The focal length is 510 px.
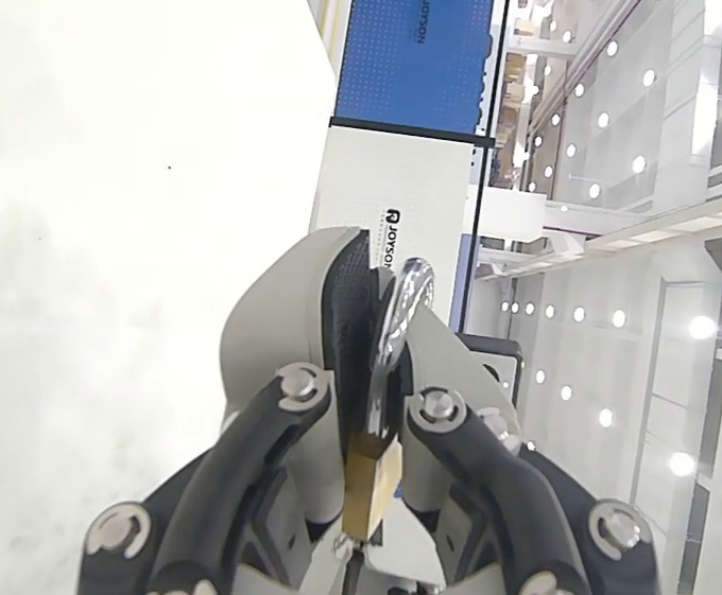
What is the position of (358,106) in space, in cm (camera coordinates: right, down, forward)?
(-1.7, -125.8, 330.1)

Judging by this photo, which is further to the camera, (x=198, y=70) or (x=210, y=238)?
(x=210, y=238)

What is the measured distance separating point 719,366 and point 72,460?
6.502m

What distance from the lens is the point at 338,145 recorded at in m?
3.345

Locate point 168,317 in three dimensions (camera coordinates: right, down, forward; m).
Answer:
(-0.126, 0.013, 0.337)

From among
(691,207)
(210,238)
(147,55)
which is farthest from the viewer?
(691,207)

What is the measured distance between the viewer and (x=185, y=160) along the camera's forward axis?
0.317 meters

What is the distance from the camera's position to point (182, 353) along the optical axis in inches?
14.57

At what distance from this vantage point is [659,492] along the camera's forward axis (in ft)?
18.946

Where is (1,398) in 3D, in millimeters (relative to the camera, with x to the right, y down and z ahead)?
(-144, 41, 205)

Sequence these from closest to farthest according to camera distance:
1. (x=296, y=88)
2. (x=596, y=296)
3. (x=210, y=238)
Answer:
(x=210, y=238) < (x=296, y=88) < (x=596, y=296)

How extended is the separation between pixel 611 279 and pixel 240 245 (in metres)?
6.944

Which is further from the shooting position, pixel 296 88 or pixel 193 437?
pixel 296 88

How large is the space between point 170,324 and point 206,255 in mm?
62

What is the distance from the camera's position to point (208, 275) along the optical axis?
0.388m

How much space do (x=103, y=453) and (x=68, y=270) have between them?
11.8 cm

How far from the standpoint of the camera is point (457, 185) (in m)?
3.224

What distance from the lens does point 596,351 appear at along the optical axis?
6822 mm

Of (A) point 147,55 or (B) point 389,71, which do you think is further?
(B) point 389,71

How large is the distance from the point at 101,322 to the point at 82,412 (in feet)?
0.153

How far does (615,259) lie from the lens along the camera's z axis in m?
6.415

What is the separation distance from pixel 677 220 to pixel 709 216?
1.005ft

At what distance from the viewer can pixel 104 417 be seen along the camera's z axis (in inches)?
11.14
